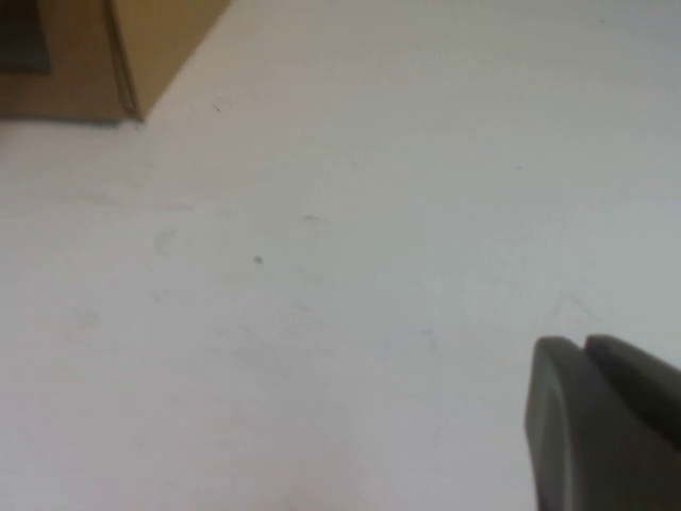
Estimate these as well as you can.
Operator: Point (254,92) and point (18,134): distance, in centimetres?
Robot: 16.7 cm
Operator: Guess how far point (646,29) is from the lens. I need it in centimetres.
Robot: 59.9 cm
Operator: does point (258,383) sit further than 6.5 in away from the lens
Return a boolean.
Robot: True
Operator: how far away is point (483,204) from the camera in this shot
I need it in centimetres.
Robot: 37.8 cm
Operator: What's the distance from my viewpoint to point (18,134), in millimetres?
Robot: 435 mm
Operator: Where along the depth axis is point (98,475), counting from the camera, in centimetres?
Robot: 24.6 cm
